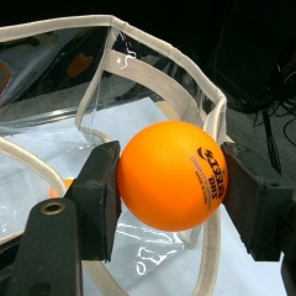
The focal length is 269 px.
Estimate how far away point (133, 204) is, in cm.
8.8
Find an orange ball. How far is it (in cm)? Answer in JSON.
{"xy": [172, 175], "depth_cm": 8.2}
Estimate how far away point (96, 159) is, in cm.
8.9
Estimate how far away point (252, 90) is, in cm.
155.1
